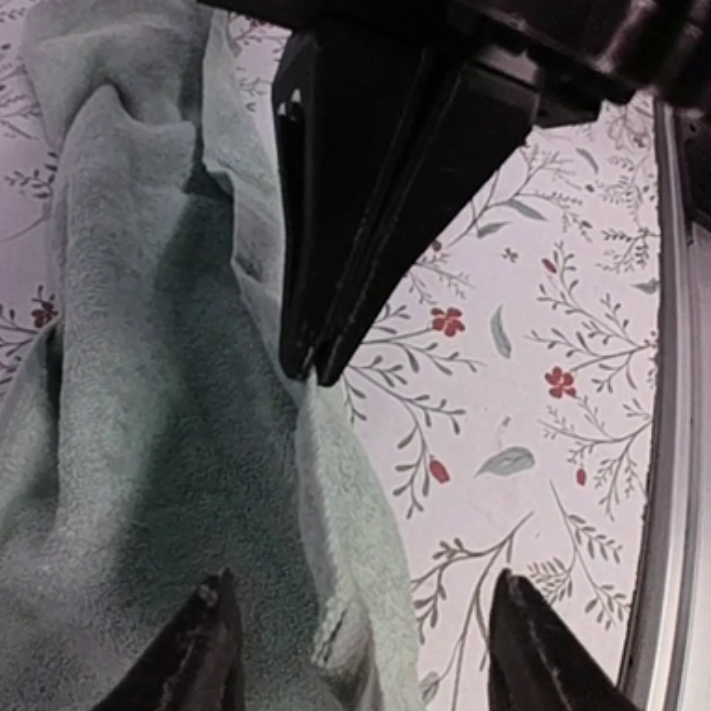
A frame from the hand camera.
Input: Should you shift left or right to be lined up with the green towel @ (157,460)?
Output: Left.
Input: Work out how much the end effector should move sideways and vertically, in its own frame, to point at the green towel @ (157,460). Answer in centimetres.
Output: Left: 6.7 cm / down: 4.7 cm.
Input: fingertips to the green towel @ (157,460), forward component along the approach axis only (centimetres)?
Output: 8.6 cm.
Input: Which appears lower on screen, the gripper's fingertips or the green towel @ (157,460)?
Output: The gripper's fingertips.
